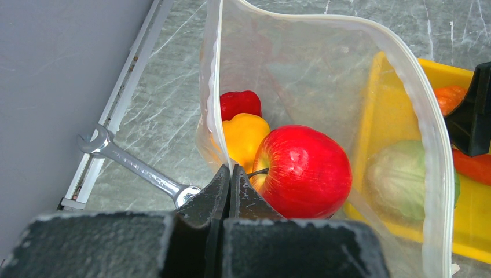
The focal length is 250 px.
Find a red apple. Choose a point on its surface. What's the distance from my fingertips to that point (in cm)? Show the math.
Where the fingertips would meet: pixel (234, 170), depth ≈ 14.9 cm
Red apple: pixel (304, 186), depth ≈ 17.2 cm
Forward = object depth − fingertip depth = 17.2 − 14.9 = 2.3 cm
Right of the fingertips ≈ 4.7 cm
Down from the fingertips ≈ 1.4 cm
Total distance = √(forward² + right² + down²) = √(2.3² + 4.7² + 1.4²) = 5.4 cm
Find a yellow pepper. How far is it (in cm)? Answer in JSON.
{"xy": [246, 130], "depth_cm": 25.3}
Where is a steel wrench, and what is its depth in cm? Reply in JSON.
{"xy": [101, 147], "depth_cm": 37.2}
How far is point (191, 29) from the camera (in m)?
0.440
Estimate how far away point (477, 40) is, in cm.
43.2
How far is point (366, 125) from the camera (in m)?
0.340
